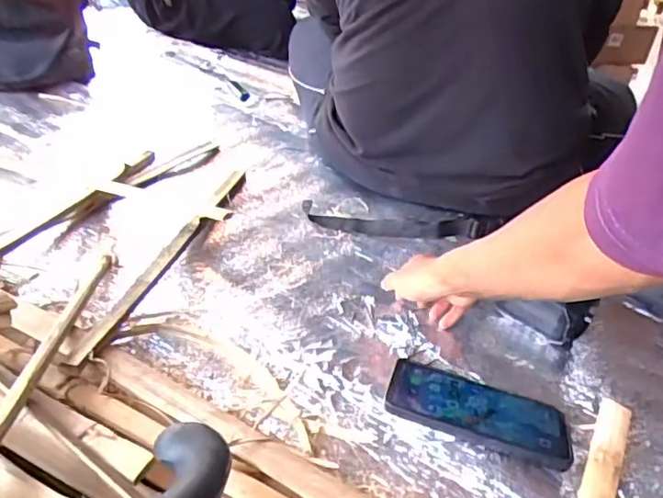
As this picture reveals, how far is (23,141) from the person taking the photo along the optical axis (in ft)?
3.169

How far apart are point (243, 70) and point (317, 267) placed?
0.870 meters

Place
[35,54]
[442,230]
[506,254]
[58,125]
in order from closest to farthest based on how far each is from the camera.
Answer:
1. [506,254]
2. [442,230]
3. [58,125]
4. [35,54]

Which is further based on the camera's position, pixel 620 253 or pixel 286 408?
pixel 286 408

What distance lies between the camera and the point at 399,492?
509mm

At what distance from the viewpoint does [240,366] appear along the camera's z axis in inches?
23.81

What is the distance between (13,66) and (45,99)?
8.8cm

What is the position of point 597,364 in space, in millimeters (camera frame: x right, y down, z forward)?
(298, 129, 679)

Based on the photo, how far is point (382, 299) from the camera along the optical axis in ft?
2.386

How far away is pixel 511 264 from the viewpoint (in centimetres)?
46.3

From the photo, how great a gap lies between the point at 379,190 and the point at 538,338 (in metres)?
0.352

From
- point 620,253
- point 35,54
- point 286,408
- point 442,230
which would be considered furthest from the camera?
point 35,54

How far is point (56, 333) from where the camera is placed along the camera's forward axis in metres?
0.515

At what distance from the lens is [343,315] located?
68.6cm

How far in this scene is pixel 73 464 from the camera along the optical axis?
16.71 inches

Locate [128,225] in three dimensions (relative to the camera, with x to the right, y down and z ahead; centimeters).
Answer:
(-26.1, -3.0, 77.9)

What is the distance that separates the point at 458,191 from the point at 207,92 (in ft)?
2.185

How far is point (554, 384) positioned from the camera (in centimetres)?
63.6

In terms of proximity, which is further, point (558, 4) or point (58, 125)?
point (58, 125)

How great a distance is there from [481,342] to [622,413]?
15.6 centimetres

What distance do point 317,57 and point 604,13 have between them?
1.589 ft

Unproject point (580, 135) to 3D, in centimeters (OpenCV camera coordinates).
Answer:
(39.0, -17.8, 94.9)

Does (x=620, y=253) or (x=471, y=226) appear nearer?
(x=620, y=253)
